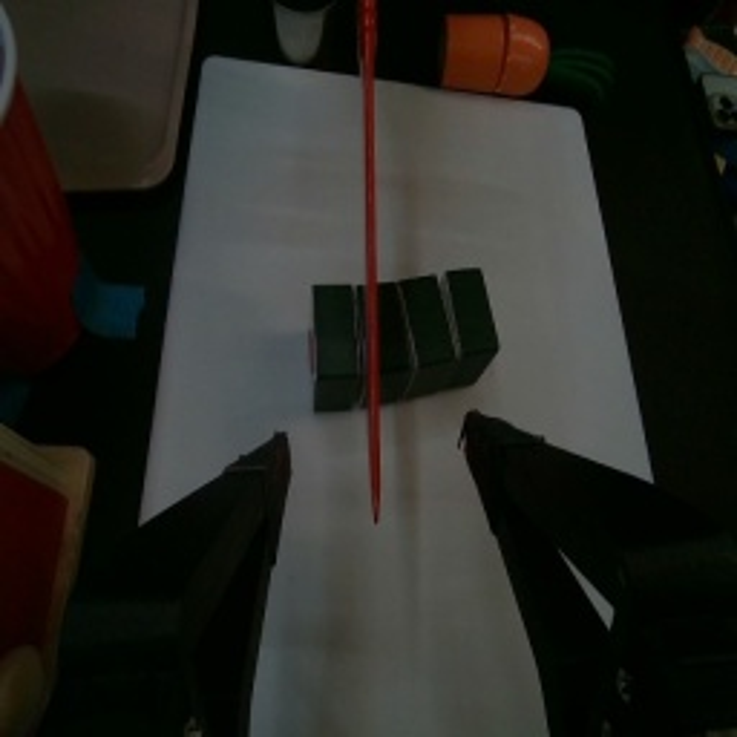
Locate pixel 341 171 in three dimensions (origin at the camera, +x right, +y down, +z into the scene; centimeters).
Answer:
(-2.0, -10.6, 30.6)

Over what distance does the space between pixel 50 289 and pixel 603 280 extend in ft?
1.067

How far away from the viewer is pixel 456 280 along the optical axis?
0.249 metres

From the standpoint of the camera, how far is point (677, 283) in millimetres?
314

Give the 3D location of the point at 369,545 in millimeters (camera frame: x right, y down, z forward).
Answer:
(0, 67, 237)

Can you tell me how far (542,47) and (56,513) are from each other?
1.221ft

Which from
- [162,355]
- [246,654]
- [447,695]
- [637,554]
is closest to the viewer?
[637,554]

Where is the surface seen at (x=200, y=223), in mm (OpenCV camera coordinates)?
(-108, -73, 281)

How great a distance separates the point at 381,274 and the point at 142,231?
0.150 metres

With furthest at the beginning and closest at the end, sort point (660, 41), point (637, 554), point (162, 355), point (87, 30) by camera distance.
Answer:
1. point (660, 41)
2. point (87, 30)
3. point (162, 355)
4. point (637, 554)

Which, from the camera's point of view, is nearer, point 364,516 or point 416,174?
point 364,516

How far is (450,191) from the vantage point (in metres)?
0.313

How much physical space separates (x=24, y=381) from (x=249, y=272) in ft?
0.413

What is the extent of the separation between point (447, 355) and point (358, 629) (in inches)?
4.51

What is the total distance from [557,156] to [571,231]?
2.02 inches

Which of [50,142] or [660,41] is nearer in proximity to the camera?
[50,142]

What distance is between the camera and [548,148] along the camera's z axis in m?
0.336

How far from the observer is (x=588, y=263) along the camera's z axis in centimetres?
30.9

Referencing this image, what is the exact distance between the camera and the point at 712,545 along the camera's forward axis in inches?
2.89

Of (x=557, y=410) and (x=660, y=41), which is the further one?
(x=660, y=41)

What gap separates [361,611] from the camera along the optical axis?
8.91 inches

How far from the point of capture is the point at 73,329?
232 millimetres

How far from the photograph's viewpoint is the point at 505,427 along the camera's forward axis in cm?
12.9
